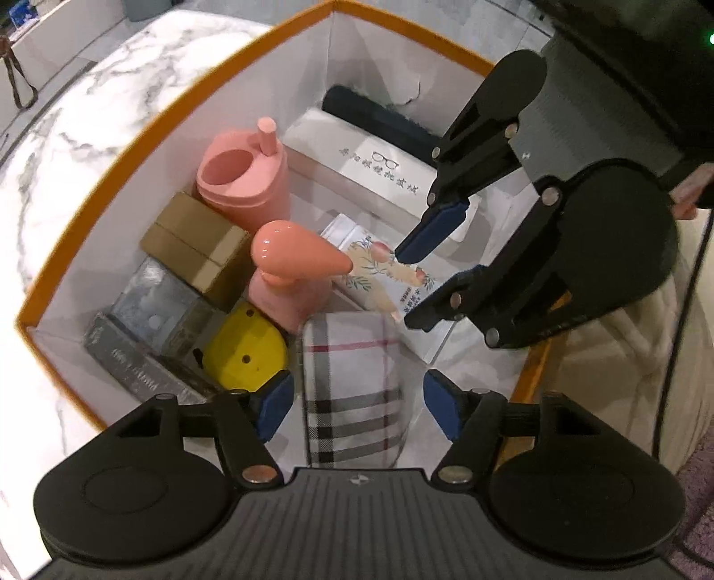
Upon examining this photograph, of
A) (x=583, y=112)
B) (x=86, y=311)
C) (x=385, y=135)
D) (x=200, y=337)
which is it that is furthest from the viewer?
(x=385, y=135)

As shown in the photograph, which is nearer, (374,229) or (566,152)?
(566,152)

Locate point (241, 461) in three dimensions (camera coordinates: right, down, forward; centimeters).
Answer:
(-2.6, 3.7, 6.5)

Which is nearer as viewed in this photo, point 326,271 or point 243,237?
point 326,271

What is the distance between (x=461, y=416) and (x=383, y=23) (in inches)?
10.08

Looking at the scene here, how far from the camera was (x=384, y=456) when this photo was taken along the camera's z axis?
0.622 ft

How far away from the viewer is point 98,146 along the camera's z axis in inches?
9.36

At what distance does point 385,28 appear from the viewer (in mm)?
188

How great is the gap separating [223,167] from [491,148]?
0.484ft

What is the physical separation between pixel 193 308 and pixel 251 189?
7.6 centimetres

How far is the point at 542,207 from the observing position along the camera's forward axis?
0.106 metres

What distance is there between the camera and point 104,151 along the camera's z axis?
0.237 metres

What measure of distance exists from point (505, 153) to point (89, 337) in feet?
0.777

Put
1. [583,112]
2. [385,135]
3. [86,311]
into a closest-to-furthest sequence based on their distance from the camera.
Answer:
1. [583,112]
2. [86,311]
3. [385,135]

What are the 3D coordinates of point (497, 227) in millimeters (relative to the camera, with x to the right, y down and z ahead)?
(120, -60, 266)

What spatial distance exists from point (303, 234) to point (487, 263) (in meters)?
0.174

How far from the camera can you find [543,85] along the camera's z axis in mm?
104

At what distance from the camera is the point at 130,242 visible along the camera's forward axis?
0.505ft

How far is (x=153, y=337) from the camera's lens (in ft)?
0.545

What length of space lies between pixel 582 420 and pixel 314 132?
0.247 m

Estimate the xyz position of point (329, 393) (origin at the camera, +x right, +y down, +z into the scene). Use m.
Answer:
(-0.016, 0.052, 0.176)

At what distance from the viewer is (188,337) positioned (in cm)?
18.8
